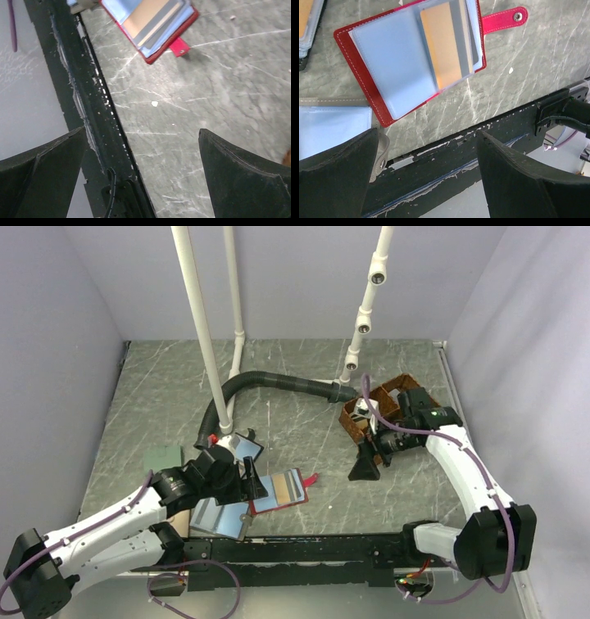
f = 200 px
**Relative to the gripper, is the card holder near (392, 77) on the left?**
yes

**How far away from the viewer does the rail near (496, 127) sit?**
13.3 in

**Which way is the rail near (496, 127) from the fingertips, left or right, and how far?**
4.5 in to the right

